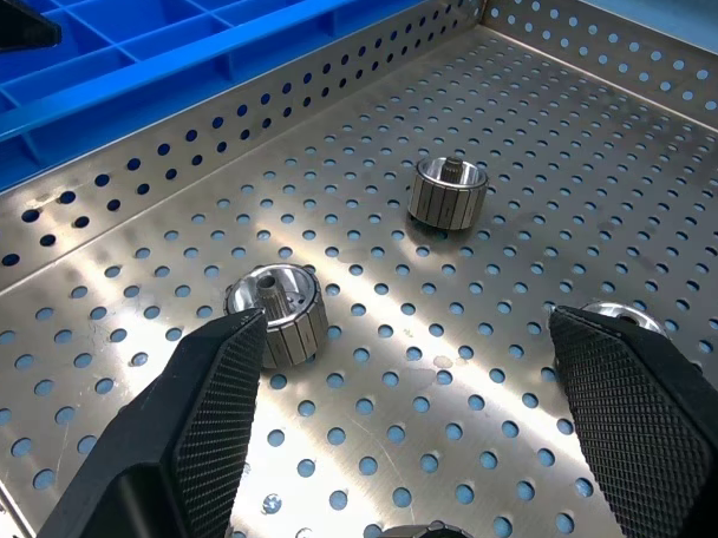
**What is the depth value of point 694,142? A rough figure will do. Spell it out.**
Thirty-three centimetres

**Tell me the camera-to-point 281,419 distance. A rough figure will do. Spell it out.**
Eighteen centimetres

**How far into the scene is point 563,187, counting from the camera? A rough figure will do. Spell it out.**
Twenty-nine centimetres

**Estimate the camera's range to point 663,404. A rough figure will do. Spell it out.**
Seven centimetres

